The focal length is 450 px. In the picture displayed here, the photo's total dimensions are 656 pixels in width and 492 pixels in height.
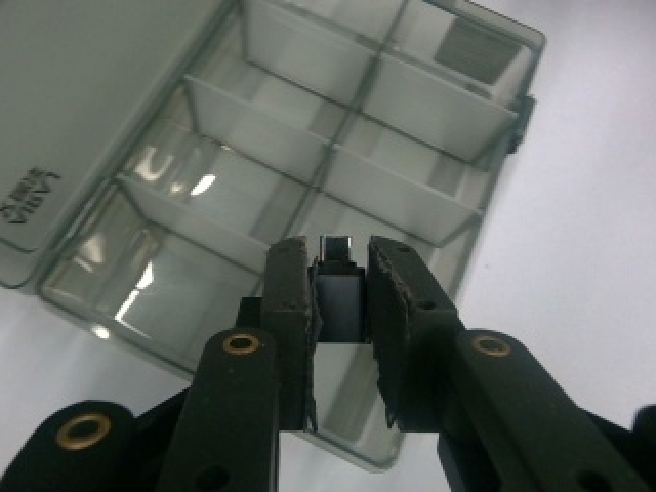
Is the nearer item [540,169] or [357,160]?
[357,160]

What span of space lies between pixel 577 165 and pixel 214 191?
0.181 meters

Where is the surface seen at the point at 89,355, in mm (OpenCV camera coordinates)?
(-95, 44, 170)

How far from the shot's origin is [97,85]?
0.660ft

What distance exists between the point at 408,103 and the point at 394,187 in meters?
0.049

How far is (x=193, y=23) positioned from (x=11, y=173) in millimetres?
113

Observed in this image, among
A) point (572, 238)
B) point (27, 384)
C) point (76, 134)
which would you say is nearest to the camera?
point (27, 384)

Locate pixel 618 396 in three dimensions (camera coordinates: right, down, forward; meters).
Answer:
(0.125, 0.065, 0.199)

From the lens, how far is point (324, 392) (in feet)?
0.592

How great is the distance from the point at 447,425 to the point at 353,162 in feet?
0.396

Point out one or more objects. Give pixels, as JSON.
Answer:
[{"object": "small black block", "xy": [337, 298]}]

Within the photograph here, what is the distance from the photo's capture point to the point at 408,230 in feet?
0.661

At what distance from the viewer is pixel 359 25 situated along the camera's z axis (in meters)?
0.239

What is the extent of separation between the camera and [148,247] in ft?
0.604

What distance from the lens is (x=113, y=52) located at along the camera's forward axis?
0.682ft

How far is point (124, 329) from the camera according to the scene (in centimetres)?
17.3

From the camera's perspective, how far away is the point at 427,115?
0.664 ft

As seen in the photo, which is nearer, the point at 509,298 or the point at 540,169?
the point at 509,298
